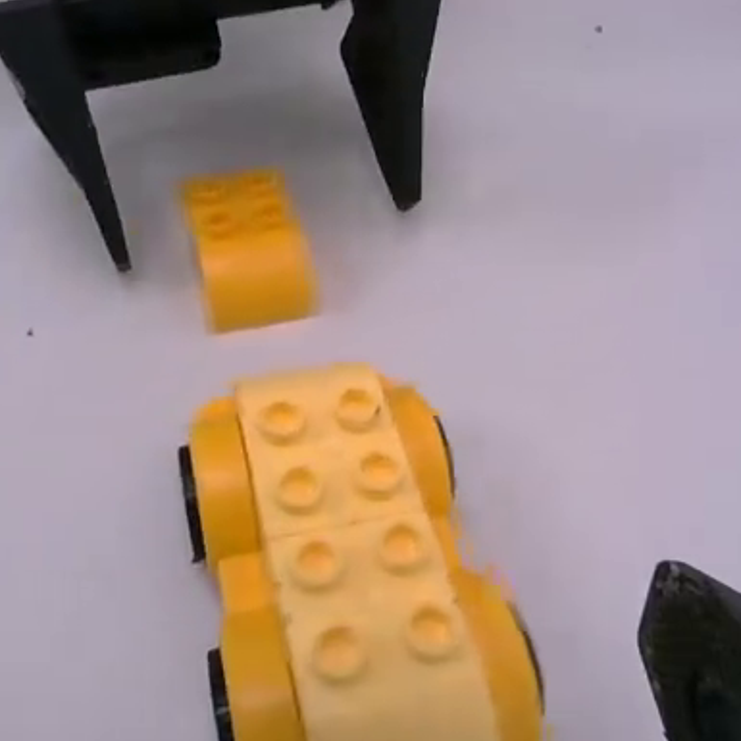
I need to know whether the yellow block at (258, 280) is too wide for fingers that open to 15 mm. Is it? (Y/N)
Y.
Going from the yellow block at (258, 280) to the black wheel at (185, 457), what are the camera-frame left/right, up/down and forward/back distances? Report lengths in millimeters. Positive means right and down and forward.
[-16, 43, -53]
